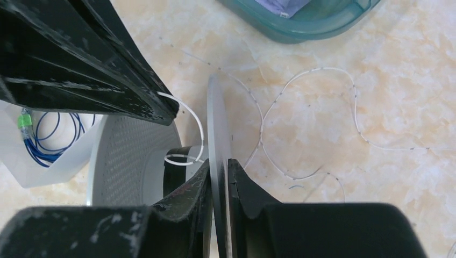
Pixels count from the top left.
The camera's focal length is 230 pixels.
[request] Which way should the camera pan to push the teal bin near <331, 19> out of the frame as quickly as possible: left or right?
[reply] left
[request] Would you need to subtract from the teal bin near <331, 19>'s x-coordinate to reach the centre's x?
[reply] yes
